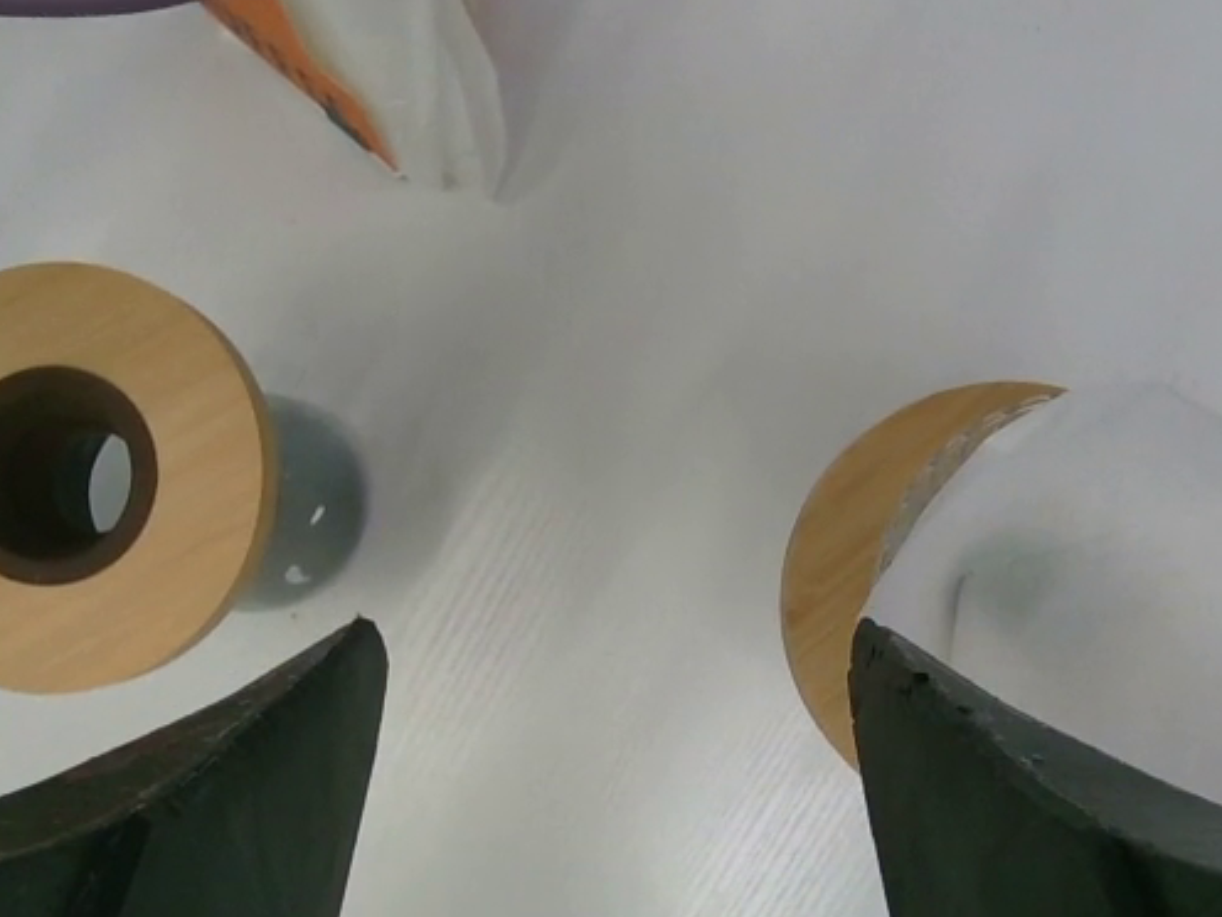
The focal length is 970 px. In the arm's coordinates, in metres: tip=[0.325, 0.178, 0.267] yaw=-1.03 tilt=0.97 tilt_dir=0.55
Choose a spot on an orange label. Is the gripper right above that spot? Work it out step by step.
Orange label: at (257, 16)
Going straight down, the gripper lands at: (636, 621)
Error right in the picture ≈ -0.142 m
Error up in the picture ≈ 0.225 m
Picture right, in the arm's axes = (cos(yaw), sin(yaw)) = (cos(-1.03), sin(-1.03)) = (0.515, -0.857)
Picture up, in the arm's axes = (-sin(yaw), cos(yaw)) = (0.857, 0.515)
Move = error right × picture right + error up × picture up = -0.142 × (0.515, -0.857) + 0.225 × (0.857, 0.515) = (0.120, 0.238) m
New position = tip + move = (0.325, 0.178) + (0.120, 0.238) = (0.445, 0.416) m
Length of the move = √(0.120² + 0.238²) = 0.267 m
Lined up (within 0.02 m)? 0.267 ≥ 0.02, so no
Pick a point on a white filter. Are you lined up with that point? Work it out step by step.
White filter: at (1144, 580)
Going straight down, the gripper lands at: (636, 621)
Error right in the picture ≈ 0.101 m
Error up in the picture ≈ 0.012 m
Picture right, in the arm's axes = (cos(yaw), sin(yaw)) = (cos(-1.03), sin(-1.03)) = (0.515, -0.857)
Picture up, in the arm's axes = (-sin(yaw), cos(yaw)) = (0.857, 0.515)
Move = error right × picture right + error up × picture up = 0.101 × (0.515, -0.857) + 0.012 × (0.857, 0.515) = (0.062, -0.080) m
New position = tip + move = (0.325, 0.178) + (0.062, -0.080) = (0.387, 0.098) m
Length of the move = √(0.062² + (-0.080)²) = 0.101 m
Lined up (within 0.02 m)? 0.101 ≥ 0.02, so no
